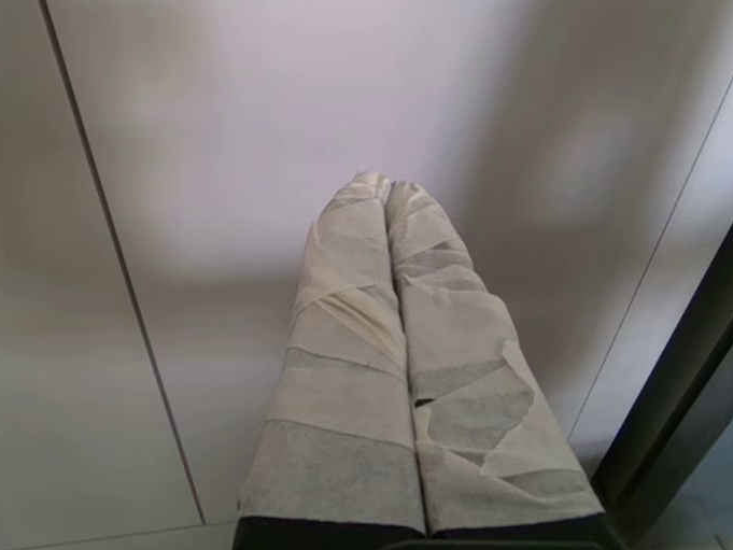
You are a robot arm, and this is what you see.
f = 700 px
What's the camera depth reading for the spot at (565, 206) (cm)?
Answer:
58.4 centimetres
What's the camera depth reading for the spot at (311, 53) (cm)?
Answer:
42.6 centimetres
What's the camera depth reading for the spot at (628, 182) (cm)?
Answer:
58.1 centimetres
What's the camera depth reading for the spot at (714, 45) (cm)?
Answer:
49.6 centimetres
